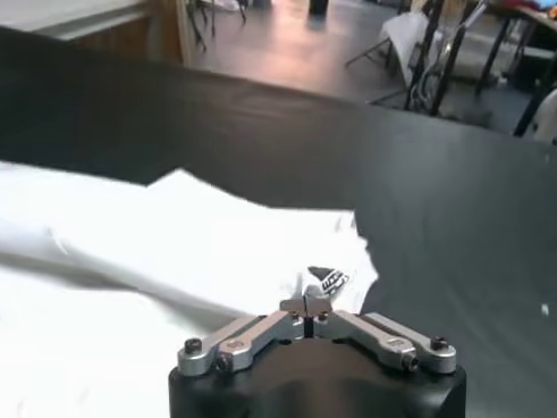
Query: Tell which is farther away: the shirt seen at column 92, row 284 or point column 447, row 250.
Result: Point column 447, row 250 lies farther out.
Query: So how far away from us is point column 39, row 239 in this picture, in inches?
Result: About 10.6 inches.
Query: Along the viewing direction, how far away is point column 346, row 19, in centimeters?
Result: Around 465.8 centimeters.
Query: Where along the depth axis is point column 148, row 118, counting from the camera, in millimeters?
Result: 460 millimeters from the camera.
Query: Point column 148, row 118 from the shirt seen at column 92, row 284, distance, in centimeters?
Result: ~26.1 centimeters
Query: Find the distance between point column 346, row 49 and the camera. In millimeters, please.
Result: Around 3657 millimeters.
